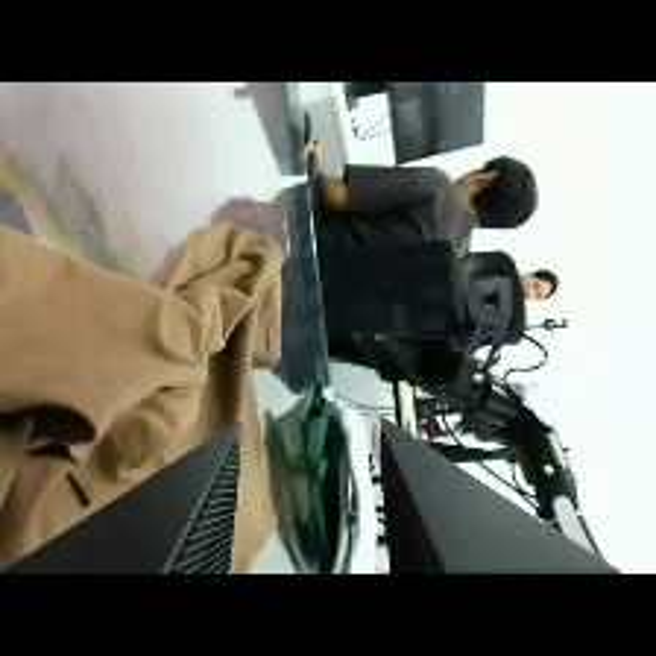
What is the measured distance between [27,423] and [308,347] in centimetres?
79.0

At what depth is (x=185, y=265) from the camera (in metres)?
0.668

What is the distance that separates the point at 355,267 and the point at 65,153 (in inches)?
54.27

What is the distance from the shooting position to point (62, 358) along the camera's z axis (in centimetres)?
42.5

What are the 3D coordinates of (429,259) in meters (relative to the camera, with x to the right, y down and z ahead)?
(0.310, -0.201, 1.772)

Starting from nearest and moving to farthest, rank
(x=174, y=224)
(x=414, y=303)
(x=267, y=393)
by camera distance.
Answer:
(x=174, y=224) → (x=267, y=393) → (x=414, y=303)

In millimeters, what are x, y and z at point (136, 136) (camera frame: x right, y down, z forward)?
(-141, -169, 585)

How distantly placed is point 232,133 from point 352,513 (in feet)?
1.821

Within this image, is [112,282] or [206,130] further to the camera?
[206,130]

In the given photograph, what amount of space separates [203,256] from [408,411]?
2277 mm

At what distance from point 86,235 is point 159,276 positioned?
0.123 metres

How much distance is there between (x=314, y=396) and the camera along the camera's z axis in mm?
1059

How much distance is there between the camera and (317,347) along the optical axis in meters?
1.204

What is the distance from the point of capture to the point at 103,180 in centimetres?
52.6

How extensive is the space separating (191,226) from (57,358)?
31.3 centimetres

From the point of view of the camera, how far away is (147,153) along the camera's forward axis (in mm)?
609

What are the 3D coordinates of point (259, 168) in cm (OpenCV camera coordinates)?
(-6.3, -23.3, 95.7)

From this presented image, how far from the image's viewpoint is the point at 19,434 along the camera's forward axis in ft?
1.222

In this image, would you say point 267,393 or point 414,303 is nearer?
point 267,393

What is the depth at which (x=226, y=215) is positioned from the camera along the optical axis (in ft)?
2.664

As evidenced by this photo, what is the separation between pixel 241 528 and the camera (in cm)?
75.7

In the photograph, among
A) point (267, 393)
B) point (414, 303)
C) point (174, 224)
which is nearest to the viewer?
point (174, 224)

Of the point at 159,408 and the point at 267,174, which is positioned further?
the point at 267,174
